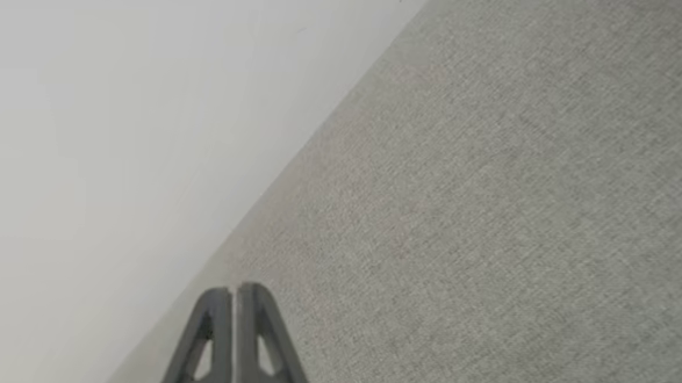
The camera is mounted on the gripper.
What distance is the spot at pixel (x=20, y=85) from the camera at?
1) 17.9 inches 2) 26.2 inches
1
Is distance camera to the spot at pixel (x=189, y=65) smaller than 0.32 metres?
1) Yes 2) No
2
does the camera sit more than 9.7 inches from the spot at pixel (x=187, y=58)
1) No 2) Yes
2
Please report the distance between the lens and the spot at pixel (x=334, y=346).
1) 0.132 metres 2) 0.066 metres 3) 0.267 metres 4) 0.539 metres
3
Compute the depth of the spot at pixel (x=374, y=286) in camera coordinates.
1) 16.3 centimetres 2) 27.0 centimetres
2
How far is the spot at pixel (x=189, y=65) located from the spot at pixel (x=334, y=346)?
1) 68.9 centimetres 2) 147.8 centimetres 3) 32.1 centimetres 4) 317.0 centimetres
3
